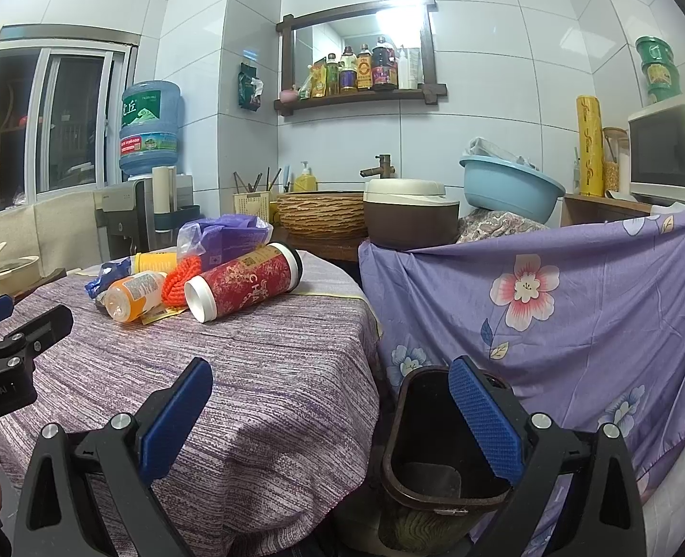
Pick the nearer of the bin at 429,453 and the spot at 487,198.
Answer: It looks like the bin at 429,453 is nearer.
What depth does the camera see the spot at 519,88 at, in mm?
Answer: The spot at 519,88 sits about 833 mm away.
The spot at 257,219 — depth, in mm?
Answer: I'd say 518 mm.
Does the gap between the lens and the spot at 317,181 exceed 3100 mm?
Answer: No.
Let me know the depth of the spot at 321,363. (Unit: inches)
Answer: 12.0 in or so.
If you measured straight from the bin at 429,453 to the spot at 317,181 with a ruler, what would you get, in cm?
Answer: My estimate is 114.7 cm.
